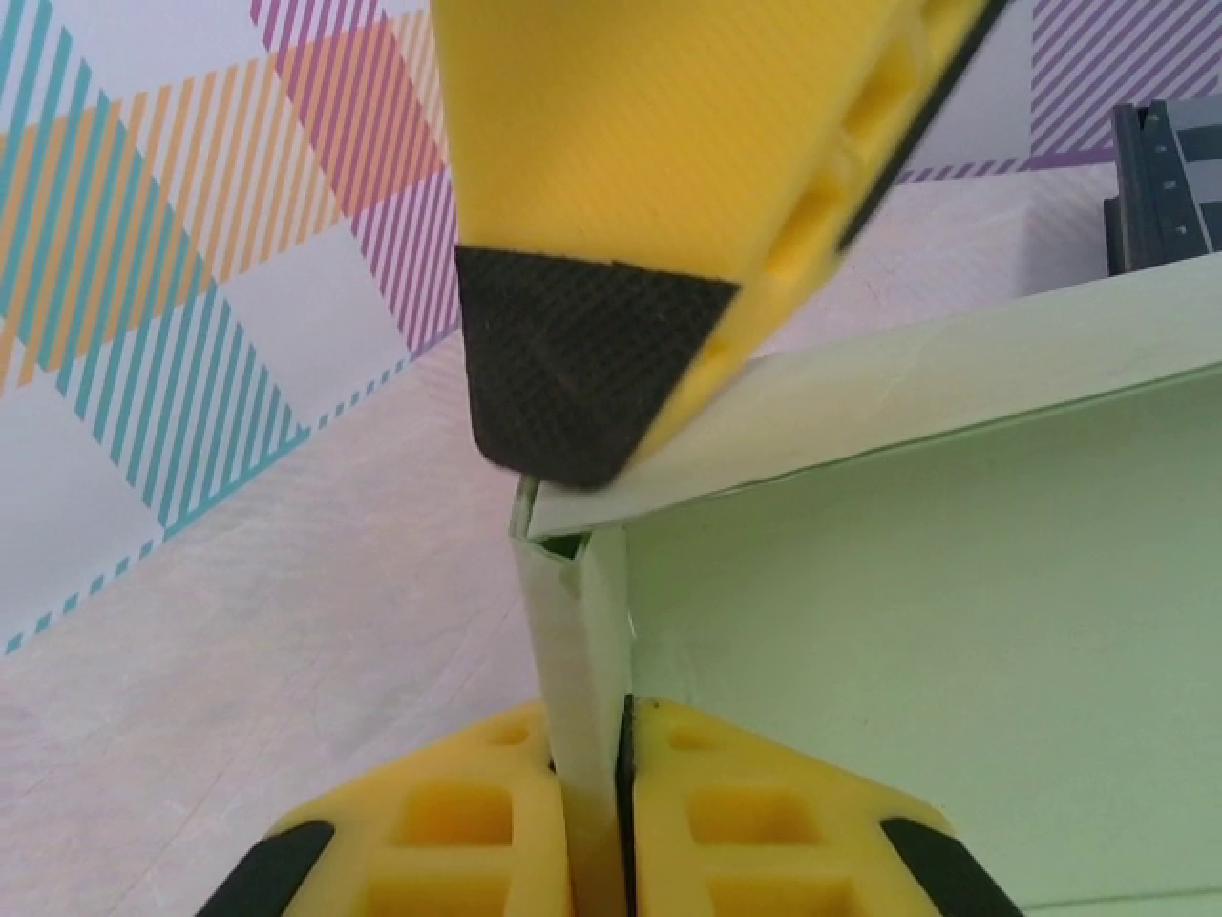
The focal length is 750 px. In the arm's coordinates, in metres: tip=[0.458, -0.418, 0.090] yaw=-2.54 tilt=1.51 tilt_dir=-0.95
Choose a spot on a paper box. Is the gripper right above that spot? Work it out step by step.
Paper box: at (923, 558)
Going straight down, the gripper lands at: (606, 744)
Error right in the picture ≈ 0.046 m
Error up in the picture ≈ 0.022 m
Picture right, in the arm's axes = (cos(yaw), sin(yaw)) = (cos(-2.54), sin(-2.54)) = (-0.824, -0.566)
Picture up, in the arm's axes = (-sin(yaw), cos(yaw)) = (0.566, -0.824)
Move = error right · picture right + error up · picture up = 0.046 · (-0.824, -0.566) + 0.022 · (0.566, -0.824) = (-0.025, -0.044) m
Goal = tip + move = (0.458, -0.418) + (-0.025, -0.044) = (0.433, -0.462) m
Distance to move = √((-0.025)² + (-0.044)²) = 0.051 m
Lined up (within 0.02 m)? 0.051 ≥ 0.02, so no
